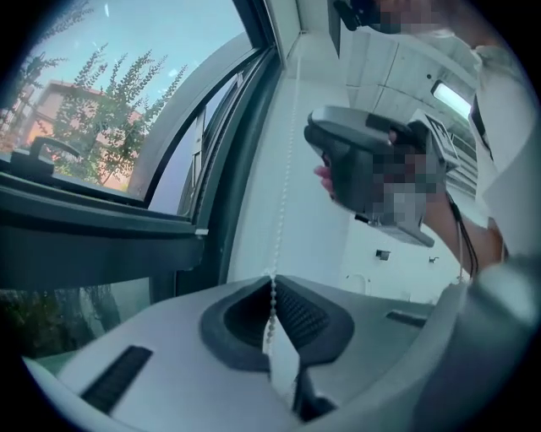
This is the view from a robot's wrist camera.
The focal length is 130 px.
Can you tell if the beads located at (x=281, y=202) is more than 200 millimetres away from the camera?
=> Yes.
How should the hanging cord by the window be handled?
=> Grip it lightly and pull it gently straight down, without yanking it sideways.
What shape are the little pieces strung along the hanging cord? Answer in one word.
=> Round
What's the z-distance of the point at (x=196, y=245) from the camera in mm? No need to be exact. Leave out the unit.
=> 235
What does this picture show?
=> A wide-angle view from a gripper with a beaded cord between its dark jaws, next to a dark-framed window with greenery outside and a person's hand holding a device on the right.
